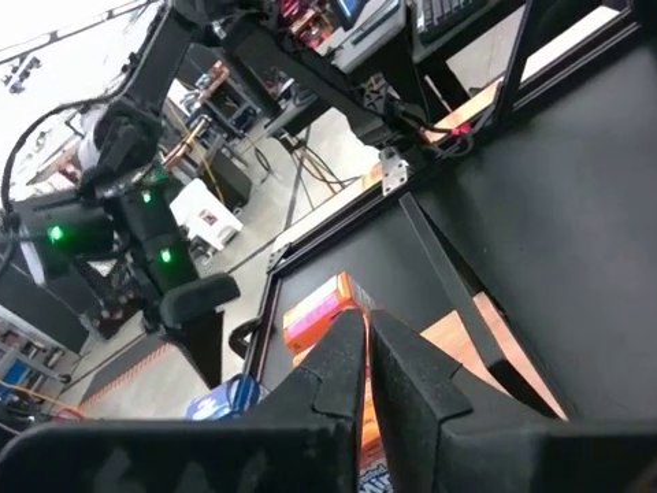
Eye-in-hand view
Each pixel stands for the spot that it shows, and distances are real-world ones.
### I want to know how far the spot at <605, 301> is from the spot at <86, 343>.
Close to 229.9in.

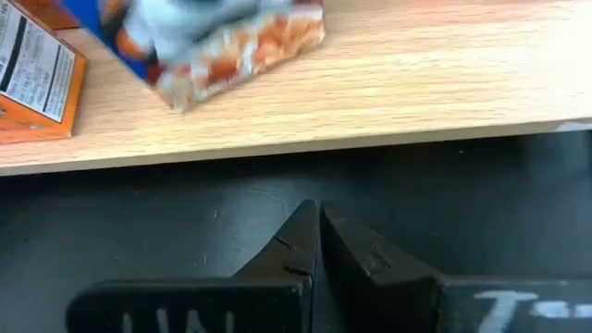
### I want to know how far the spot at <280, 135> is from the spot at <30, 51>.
Close to 4.2in.

